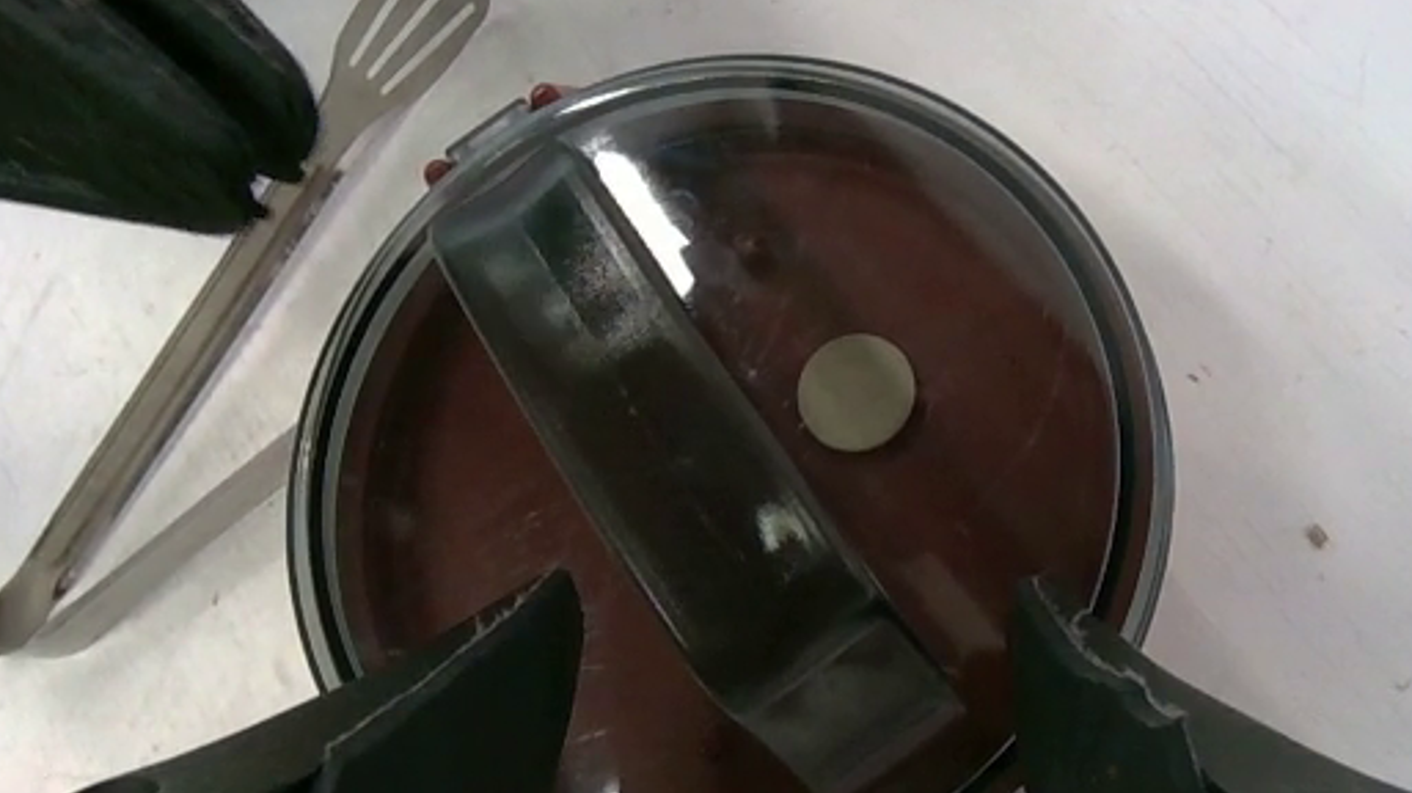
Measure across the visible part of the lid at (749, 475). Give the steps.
Real span ≈ 12.8 cm
Edges: (464, 160), (1005, 758)
Span in pixels = √((1005 - 464)² + (758 - 160)²) = 806 px
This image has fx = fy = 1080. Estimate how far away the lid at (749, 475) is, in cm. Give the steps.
Depth = focal length × real span / span in pixels = 1080 × 12.8 / 806 = 17.2 cm
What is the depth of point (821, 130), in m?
0.182
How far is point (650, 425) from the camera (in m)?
0.136
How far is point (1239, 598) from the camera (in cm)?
29.2
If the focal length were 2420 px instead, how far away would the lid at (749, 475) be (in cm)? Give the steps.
Depth = focal length × real span / span in pixels = 2420 × 12.8 / 806 = 38.4 cm
